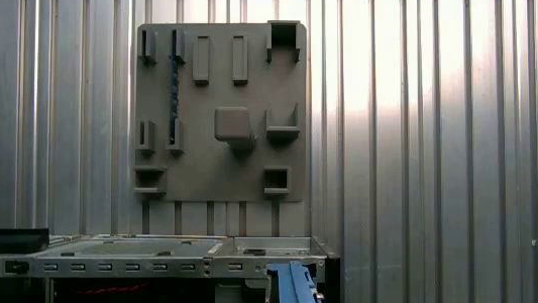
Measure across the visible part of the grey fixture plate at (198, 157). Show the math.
True size ≈ 21.3 cm
Opposite edges: (221, 24), (221, 200)
Size in pixels = 200 − 24 = 176 px
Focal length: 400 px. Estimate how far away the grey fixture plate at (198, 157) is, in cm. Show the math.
Distance = focal length × true size / size in pixels = 400 × 21.3 / 176 = 48.4 cm
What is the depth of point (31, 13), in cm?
49.7
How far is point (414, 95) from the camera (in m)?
0.490
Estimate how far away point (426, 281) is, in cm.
48.3
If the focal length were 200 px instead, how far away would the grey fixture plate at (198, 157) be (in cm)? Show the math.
Distance = focal length × true size / size in pixels = 200 × 21.3 / 176 = 24.2 cm
